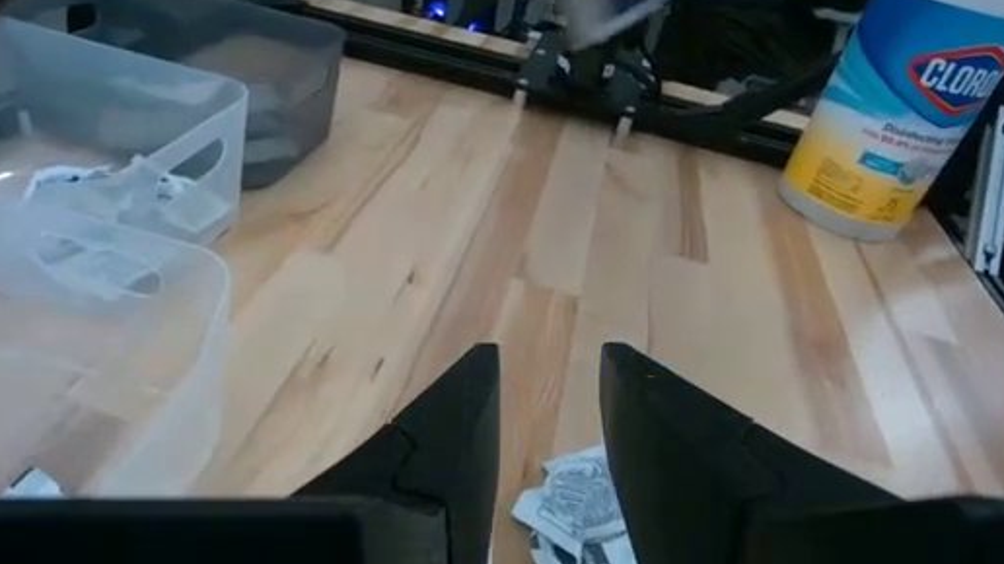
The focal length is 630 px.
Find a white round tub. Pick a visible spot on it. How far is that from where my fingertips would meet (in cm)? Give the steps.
Where the fingertips would meet: pixel (554, 376), depth ~ 11.0 cm
White round tub: pixel (911, 90), depth ~ 44.9 cm
Forward = object depth - fingertip depth = 44.9 - 11.0 = 33.9 cm
Right of the fingertips ~ 28.9 cm
Down from the fingertips ~ -14.6 cm
Distance = sqrt(forward**2 + right**2 + down**2) = sqrt(33.9**2 + 28.9**2 + (-14.6)**2) = 46.9 cm
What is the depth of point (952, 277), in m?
0.499
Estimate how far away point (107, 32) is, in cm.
50.5
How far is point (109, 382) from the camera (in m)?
0.277
